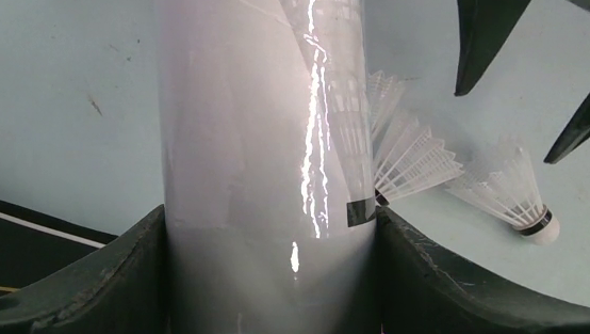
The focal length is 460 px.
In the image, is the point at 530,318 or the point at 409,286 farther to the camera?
the point at 409,286

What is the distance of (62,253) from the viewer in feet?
0.990

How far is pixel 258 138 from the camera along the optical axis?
0.348 feet

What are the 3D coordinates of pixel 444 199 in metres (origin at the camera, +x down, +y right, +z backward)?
(0.024, 0.115, -0.355)

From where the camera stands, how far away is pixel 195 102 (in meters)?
0.109

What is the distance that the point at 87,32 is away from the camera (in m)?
0.388

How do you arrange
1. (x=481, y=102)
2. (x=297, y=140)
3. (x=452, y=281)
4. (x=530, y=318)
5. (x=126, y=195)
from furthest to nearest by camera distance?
1. (x=481, y=102)
2. (x=126, y=195)
3. (x=297, y=140)
4. (x=452, y=281)
5. (x=530, y=318)

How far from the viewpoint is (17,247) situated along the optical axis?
30.1 centimetres

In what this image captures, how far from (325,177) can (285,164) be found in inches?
0.41

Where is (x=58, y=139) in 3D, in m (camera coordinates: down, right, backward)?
(-0.022, -0.188, -0.356)

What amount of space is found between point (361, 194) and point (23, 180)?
317 mm

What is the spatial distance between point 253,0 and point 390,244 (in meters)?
0.069

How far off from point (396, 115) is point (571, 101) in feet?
0.514

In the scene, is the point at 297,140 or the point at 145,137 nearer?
the point at 297,140

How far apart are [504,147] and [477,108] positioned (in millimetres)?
39

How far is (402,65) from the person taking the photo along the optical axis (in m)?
0.393

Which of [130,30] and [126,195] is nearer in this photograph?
[126,195]

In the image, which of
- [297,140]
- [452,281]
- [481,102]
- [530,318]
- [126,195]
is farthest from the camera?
[481,102]

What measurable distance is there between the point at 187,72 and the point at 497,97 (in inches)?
13.41

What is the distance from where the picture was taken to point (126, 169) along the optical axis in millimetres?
351

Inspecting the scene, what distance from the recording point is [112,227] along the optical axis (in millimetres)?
335

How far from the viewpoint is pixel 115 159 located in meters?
0.353

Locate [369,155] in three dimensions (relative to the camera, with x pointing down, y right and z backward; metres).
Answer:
(-0.003, 0.020, -0.124)
